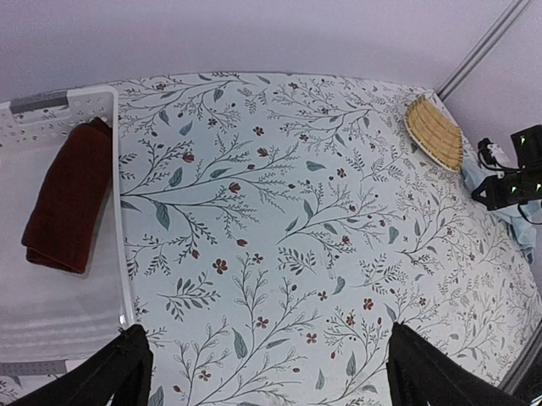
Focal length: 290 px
Would the white basket near 59,315 sit on the left once the photo is rotated through 180 degrees?
Options: yes | no
no
If an object sitting exactly at the photo's centre swapped places with the dark rust-red towel near 57,237, which way would the dark rust-red towel near 57,237 move, left or right?
Options: left | right
right
